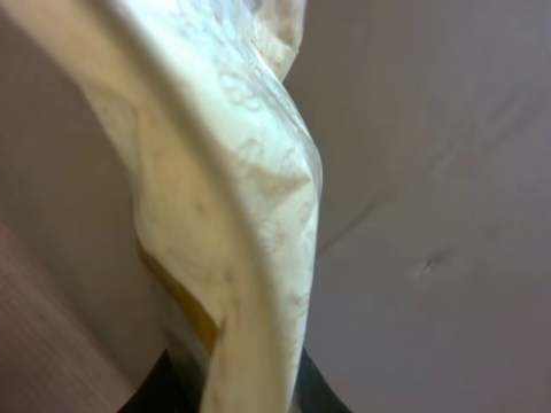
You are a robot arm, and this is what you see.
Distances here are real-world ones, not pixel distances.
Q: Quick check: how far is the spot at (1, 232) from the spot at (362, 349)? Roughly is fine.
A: approx 0.29 meters
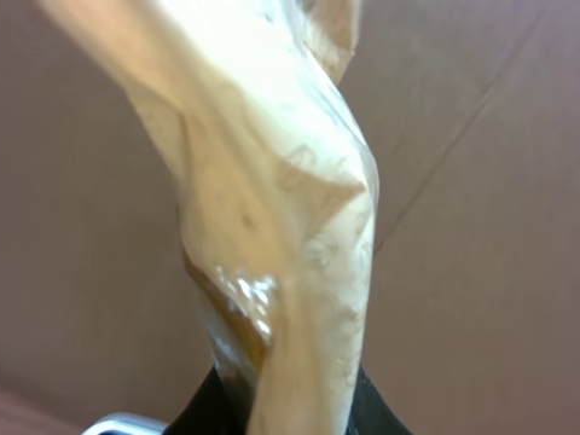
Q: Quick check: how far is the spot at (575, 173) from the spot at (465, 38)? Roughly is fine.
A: approx 0.13 meters
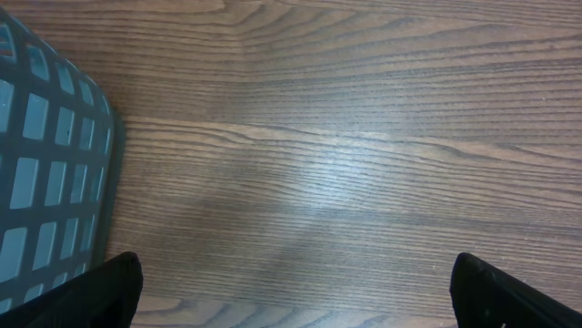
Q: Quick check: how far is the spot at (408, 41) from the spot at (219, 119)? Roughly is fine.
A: approx 0.20 meters
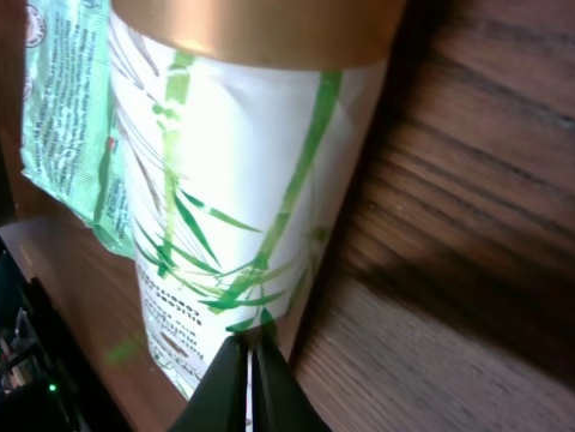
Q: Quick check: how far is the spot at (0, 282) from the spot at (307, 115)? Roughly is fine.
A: approx 1.72 meters
